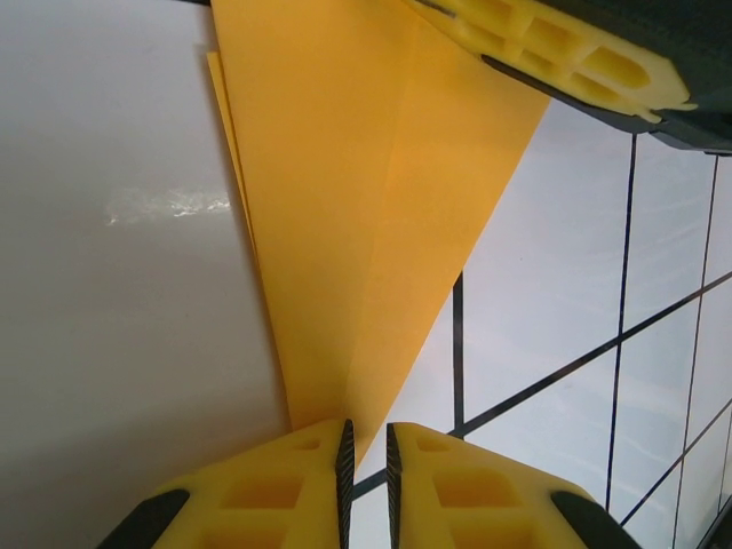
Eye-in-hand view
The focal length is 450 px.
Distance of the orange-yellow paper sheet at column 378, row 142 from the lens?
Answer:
Relative to the camera, the orange-yellow paper sheet at column 378, row 142 sits at a depth of 0.093 m.
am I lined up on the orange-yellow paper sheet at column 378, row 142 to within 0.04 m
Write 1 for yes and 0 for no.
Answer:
0
